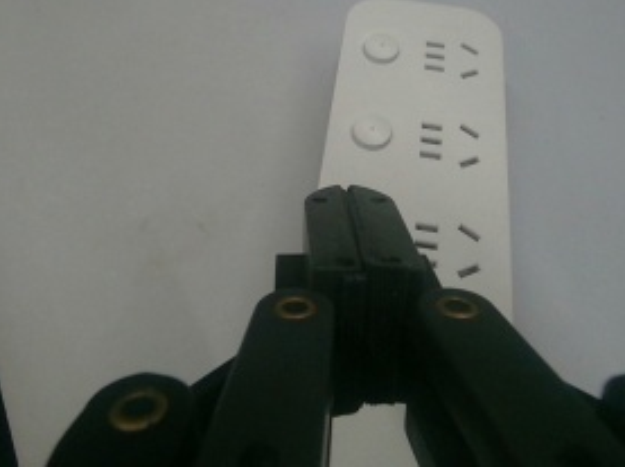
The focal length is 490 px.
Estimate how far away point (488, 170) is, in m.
0.175
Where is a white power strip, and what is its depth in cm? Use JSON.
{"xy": [416, 145], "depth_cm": 18.0}
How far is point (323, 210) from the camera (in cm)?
9.7
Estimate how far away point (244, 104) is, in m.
0.226
